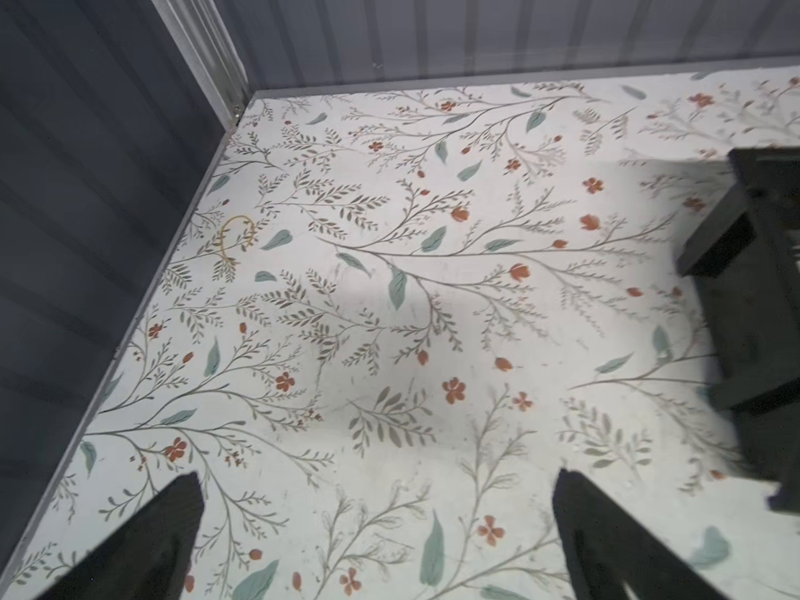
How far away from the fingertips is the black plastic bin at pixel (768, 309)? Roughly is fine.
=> 9 inches.
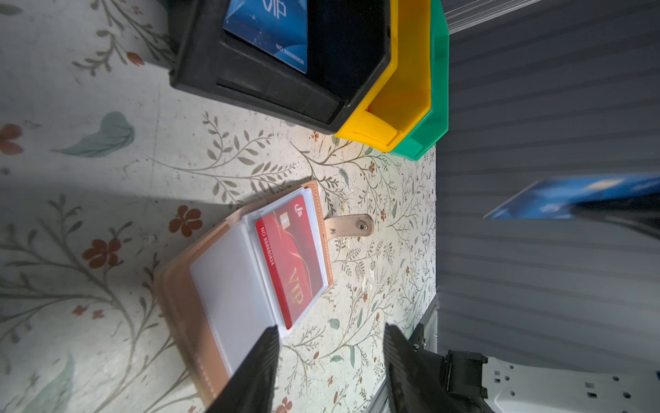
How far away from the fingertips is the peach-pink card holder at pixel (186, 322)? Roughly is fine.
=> 3 inches.
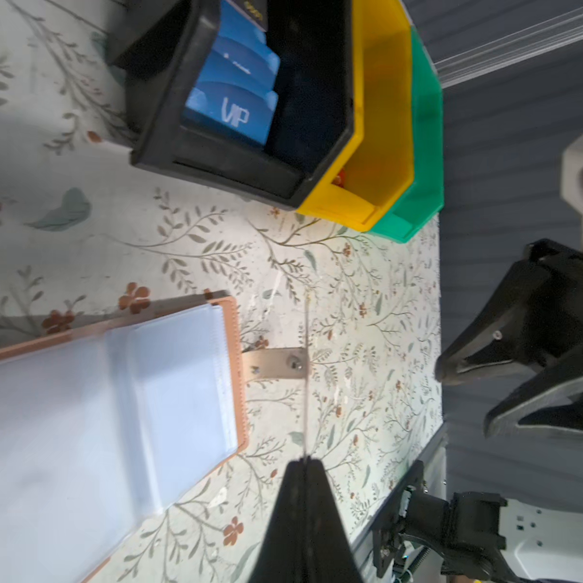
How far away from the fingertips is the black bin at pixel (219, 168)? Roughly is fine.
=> 6 inches.
